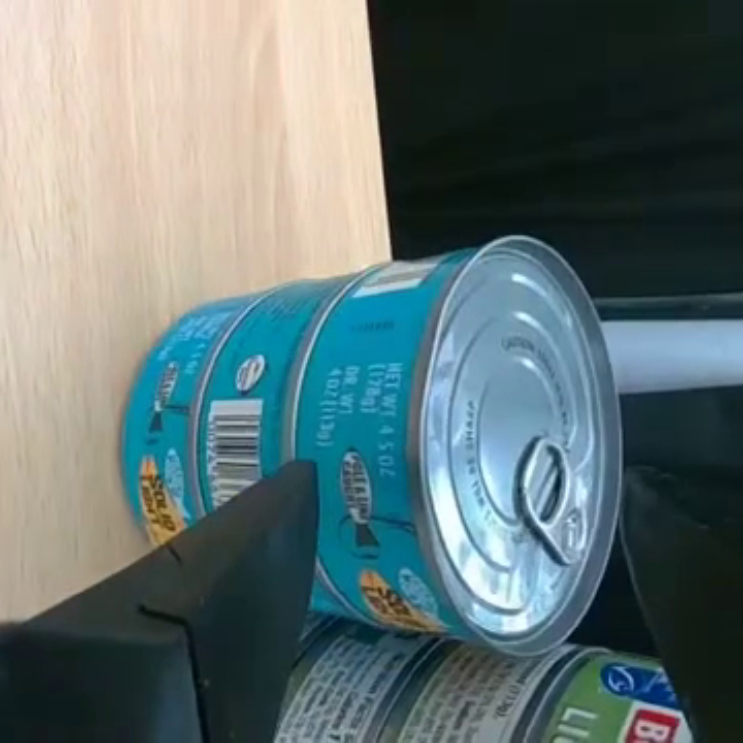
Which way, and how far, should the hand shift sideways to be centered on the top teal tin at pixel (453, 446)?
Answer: The left/right gap between the gripper fingers and the top teal tin at pixel (453, 446) measures 4 millimetres to the left.
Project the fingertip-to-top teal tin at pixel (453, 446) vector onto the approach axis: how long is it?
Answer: The along-axis distance from the fingertips to the top teal tin at pixel (453, 446) works out to 9 millimetres.
